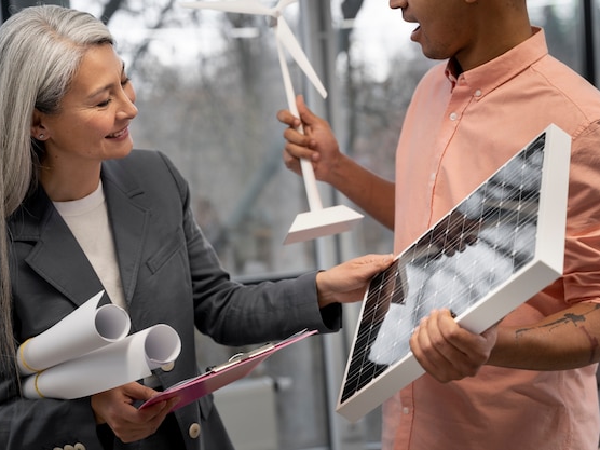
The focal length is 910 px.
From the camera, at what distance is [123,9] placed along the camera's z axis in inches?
166

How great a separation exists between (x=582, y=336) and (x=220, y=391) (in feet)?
9.56

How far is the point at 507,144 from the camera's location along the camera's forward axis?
1831mm

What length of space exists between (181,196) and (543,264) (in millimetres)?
1150

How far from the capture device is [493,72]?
1888 mm

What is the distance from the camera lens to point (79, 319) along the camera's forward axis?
5.30 feet

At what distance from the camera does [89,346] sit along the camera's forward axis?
1.63 metres

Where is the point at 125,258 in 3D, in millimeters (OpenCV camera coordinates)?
(-378, 73, 1985)

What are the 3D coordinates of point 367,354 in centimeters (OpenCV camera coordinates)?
(12, 24, 166)

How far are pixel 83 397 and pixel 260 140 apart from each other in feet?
9.25

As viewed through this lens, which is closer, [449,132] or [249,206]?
[449,132]

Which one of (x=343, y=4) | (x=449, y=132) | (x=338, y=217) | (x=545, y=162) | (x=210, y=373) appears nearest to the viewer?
(x=545, y=162)

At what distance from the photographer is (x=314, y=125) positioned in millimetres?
2410

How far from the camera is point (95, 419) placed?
1.88 meters

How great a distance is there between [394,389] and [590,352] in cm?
41

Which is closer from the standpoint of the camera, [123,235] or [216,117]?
[123,235]

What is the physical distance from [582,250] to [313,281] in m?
0.63

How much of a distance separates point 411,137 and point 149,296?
2.33 feet

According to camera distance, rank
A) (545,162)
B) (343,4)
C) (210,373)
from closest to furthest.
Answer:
(545,162)
(210,373)
(343,4)

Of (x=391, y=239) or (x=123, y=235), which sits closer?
(x=123, y=235)

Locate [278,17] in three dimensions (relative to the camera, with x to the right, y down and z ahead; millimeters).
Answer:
(-57, -566, 2495)

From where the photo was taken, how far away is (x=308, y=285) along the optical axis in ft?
6.79

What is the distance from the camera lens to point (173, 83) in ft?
14.4
